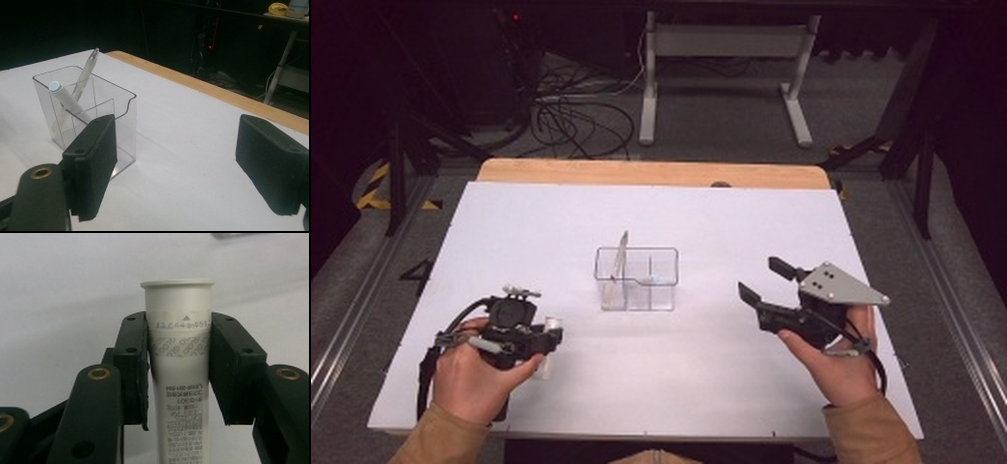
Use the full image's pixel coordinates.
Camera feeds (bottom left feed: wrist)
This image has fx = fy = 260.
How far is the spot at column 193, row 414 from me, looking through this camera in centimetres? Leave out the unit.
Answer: 9.2
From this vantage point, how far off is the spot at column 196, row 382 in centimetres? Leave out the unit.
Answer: 9.2
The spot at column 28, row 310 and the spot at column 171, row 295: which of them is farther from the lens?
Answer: spot at column 28, row 310
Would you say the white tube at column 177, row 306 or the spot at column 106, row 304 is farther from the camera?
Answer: spot at column 106, row 304
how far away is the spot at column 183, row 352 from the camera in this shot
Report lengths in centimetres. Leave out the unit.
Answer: 8.8
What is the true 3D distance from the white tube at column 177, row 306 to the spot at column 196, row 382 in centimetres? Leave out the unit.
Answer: 2.9
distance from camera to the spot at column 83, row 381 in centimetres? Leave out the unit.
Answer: 7.1
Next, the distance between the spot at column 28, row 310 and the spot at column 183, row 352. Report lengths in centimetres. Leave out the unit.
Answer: 11.0
